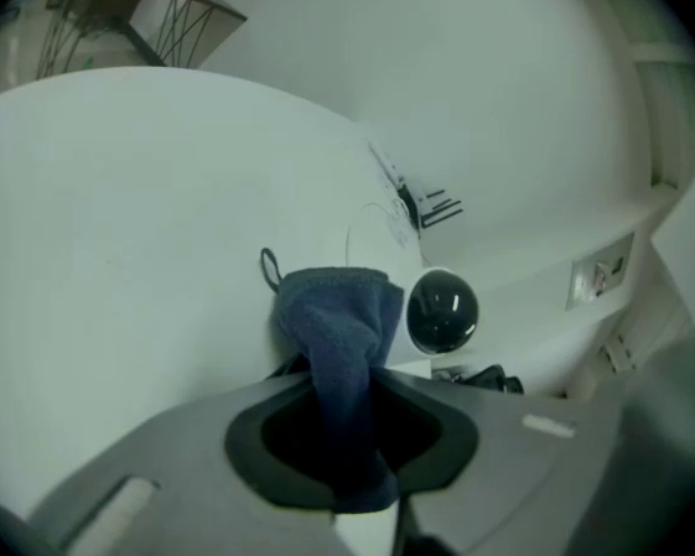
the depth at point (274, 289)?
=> Its depth is about 12.5 centimeters.
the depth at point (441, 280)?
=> Its depth is about 12.3 centimeters.
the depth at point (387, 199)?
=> Its depth is about 54.4 centimeters.
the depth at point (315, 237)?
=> Its depth is about 18.5 centimeters.
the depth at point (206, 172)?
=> Its depth is about 10.4 centimeters.
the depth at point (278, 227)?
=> Its depth is about 14.7 centimeters.
